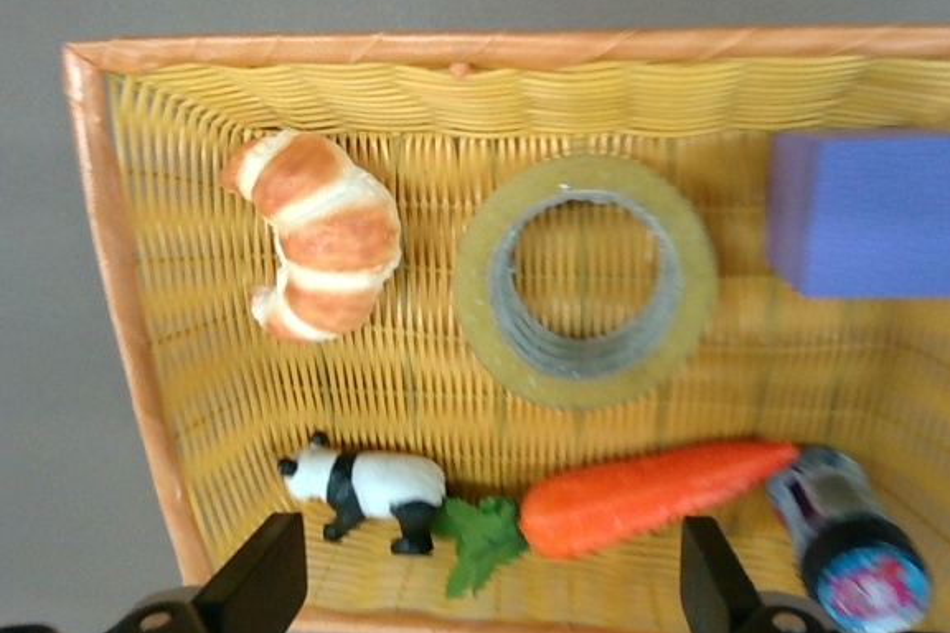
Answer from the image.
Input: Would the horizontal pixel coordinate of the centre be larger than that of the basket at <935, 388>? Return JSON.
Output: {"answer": "no"}
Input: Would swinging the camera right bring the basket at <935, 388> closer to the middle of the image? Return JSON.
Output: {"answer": "yes"}
